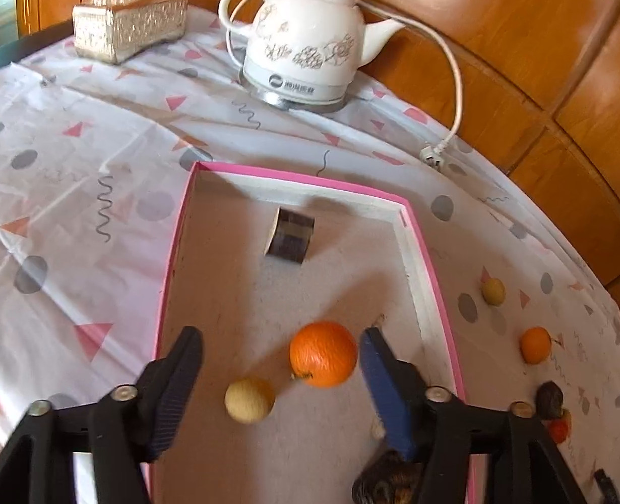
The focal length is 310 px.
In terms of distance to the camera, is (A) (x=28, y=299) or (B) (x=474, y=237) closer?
(A) (x=28, y=299)

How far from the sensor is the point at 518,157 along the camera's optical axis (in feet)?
1.338

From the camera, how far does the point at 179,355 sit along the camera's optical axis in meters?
0.089

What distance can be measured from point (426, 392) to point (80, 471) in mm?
181

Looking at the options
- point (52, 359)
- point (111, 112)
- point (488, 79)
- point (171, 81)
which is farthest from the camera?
point (488, 79)

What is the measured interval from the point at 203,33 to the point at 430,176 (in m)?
0.450

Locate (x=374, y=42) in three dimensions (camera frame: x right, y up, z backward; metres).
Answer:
(0.088, 0.262, -0.320)

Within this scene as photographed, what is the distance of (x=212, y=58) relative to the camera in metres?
0.380

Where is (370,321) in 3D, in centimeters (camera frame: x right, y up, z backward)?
(4.4, -5.0, -21.8)

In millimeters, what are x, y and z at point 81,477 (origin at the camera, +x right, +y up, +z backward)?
(-124, -129, -102)

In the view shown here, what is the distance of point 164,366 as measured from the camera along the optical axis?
0.269ft

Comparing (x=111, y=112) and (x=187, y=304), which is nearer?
(x=187, y=304)

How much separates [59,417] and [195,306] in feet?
0.411

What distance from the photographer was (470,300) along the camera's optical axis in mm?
272

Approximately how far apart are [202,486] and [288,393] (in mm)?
75

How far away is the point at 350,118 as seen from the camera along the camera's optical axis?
1.258 ft

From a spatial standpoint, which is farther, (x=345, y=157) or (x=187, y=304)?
(x=345, y=157)

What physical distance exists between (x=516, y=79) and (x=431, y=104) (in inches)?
5.96

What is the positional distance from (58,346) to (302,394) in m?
0.152

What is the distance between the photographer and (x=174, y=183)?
234mm

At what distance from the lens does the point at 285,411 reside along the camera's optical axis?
0.163 metres

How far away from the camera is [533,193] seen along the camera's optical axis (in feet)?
1.408

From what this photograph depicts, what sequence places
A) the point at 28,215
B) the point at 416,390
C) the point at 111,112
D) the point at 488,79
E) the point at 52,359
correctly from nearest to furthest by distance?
the point at 416,390
the point at 52,359
the point at 28,215
the point at 111,112
the point at 488,79
